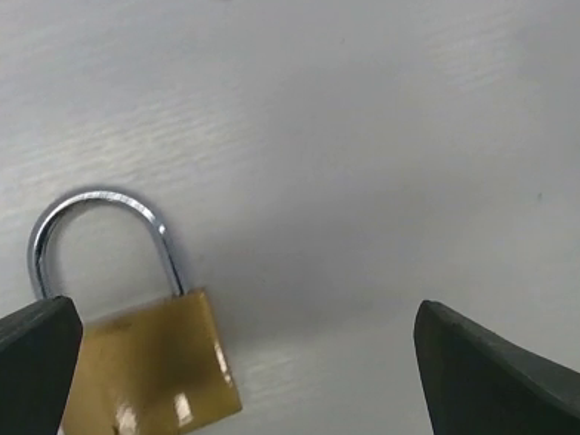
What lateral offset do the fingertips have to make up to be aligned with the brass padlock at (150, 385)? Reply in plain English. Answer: About 3.8 centimetres left.
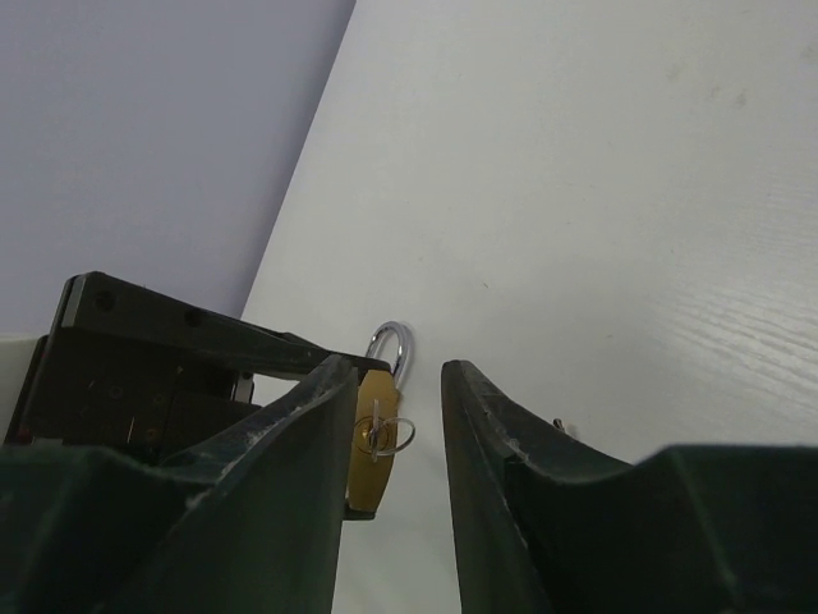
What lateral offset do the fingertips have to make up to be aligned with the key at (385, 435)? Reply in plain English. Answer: About 0.5 centimetres left.
